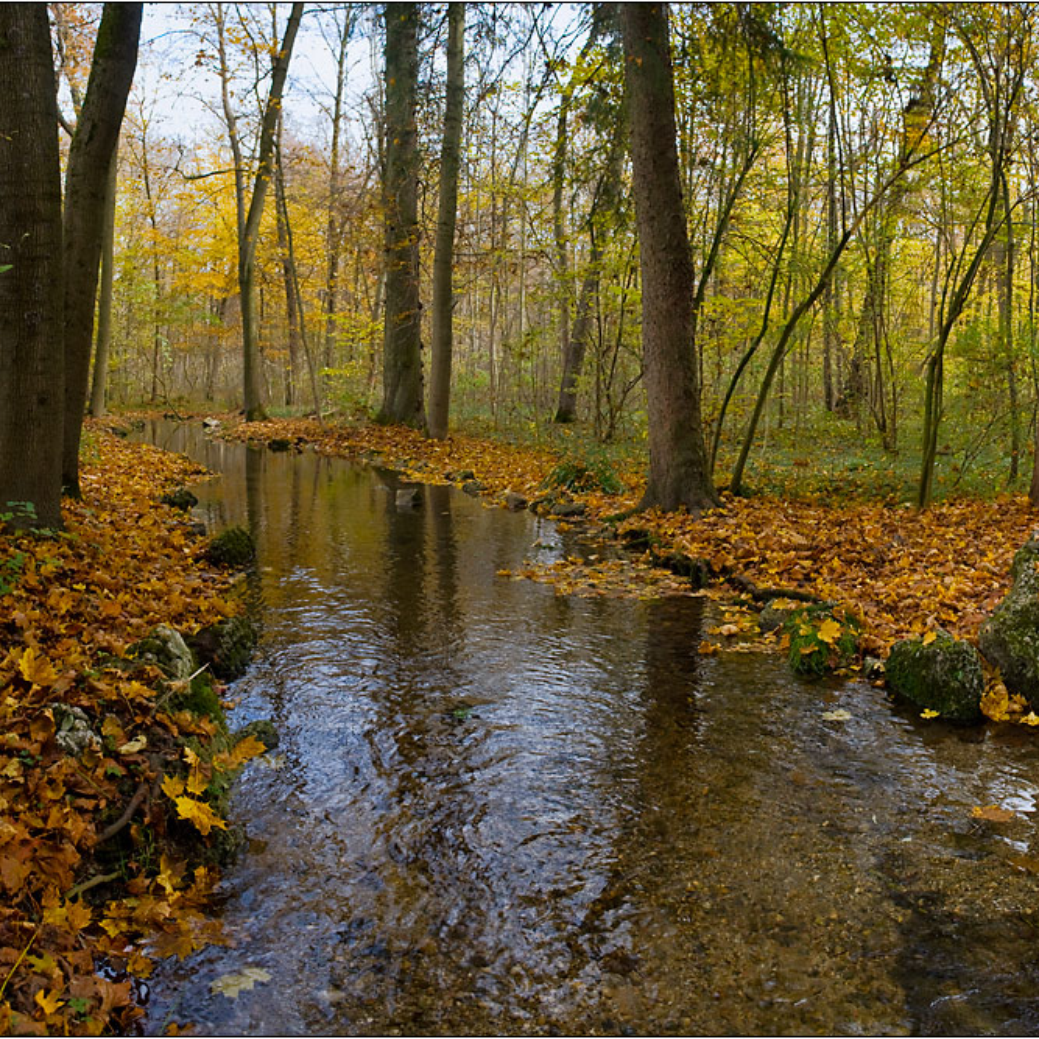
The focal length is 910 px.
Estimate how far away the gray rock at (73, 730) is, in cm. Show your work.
Edge pixels: (75, 706), (75, 756)
True size ≈ 21.0 cm
Size in pixels = 756 − 706 = 50 px
Distance = focal length × true size / size in pixels = 910 × 21.0 / 50 = 382.2 cm
